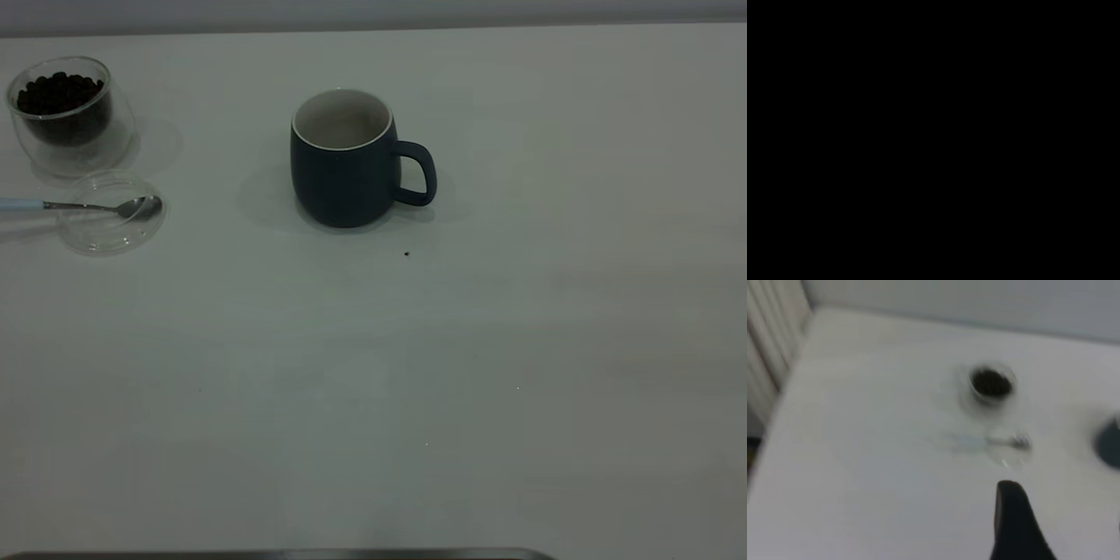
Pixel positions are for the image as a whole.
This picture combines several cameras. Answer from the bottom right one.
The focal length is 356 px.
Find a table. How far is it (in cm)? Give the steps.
Position in the image: (863, 455)
Opposite edges: (767, 433), (1096, 433)
Size in pixels = 1096 - 767 = 329 px
True size ≈ 60.0 cm
Distance = focal length * true size / size in pixels = 356 * 60.0 / 329 = 64.9 cm
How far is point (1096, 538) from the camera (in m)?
0.578
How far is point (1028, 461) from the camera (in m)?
0.640
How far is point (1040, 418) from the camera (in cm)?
68.7
